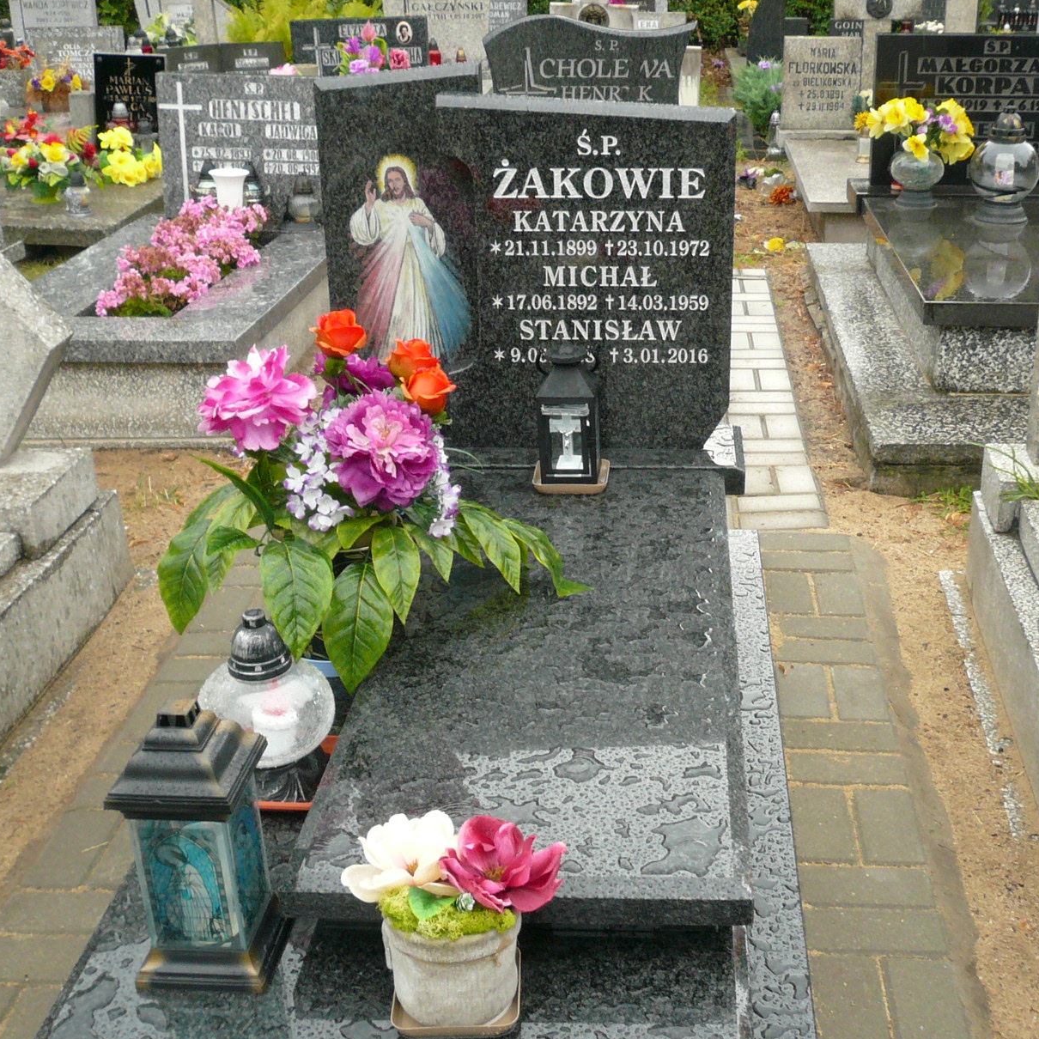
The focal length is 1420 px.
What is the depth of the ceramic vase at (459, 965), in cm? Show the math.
Edges: (385, 959), (516, 959)
True span ~ 15.4 cm
Span in the image = 516 - 385 = 131 px
Depth = focal length * true span / span in the image = 1420 * 15.4 / 131 = 166.9 cm
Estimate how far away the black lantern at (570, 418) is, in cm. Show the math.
Edges: (573, 344), (569, 493)
True span ~ 28.3 cm
Span in the image = sqrt((573 - 569)**2 + (493 - 344)**2) = 149 px
Depth = focal length * true span / span in the image = 1420 * 28.3 / 149 = 269.7 cm
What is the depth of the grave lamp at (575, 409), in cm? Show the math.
Edges: (569, 343), (568, 493)
True span ~ 28.5 cm
Span in the image = sqrt((569 - 568)**2 + (493 - 343)**2) = 150 px
Depth = focal length * true span / span in the image = 1420 * 28.5 / 150 = 269.8 cm
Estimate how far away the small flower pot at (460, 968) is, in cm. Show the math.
Edges: (386, 962), (517, 962)
True span ~ 15.4 cm
Span in the image = 517 - 386 = 131 px
Depth = focal length * true span / span in the image = 1420 * 15.4 / 131 = 166.9 cm
